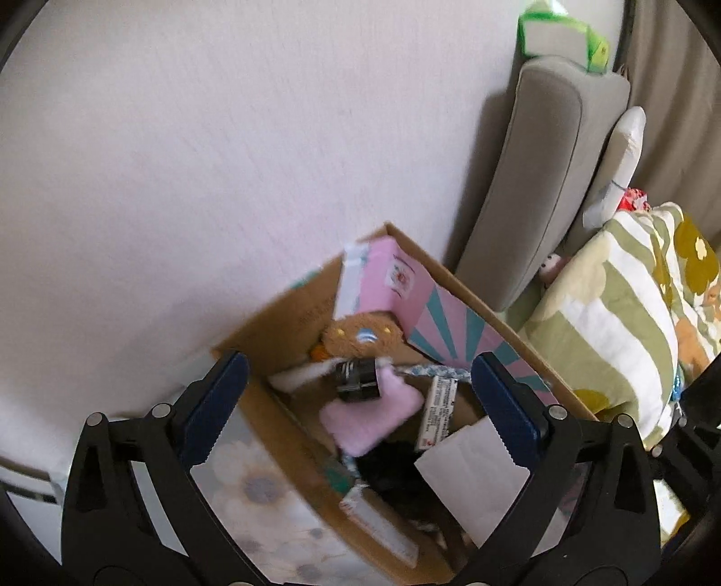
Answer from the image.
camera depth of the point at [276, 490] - 20.0 centimetres
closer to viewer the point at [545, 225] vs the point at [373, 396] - The point at [373, 396]
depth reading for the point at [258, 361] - 24.0 centimetres
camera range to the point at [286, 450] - 17.7 centimetres
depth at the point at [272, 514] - 18.5 centimetres
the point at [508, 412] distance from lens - 7.5 centimetres
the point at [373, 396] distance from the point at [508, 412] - 16.9 centimetres
